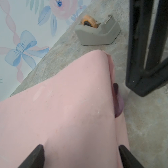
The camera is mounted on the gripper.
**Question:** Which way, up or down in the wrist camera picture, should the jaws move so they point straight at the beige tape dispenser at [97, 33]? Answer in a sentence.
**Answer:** For pointing at the beige tape dispenser at [97, 33], the required shift in the wrist image is up.

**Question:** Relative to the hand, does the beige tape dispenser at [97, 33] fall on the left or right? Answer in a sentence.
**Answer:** With respect to the fingers, the beige tape dispenser at [97, 33] is located on the right.

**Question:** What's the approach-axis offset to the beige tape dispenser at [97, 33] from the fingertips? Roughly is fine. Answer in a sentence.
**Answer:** Looking down the gripper's axis, the fingertips are behind the beige tape dispenser at [97, 33] by 0.24 meters.

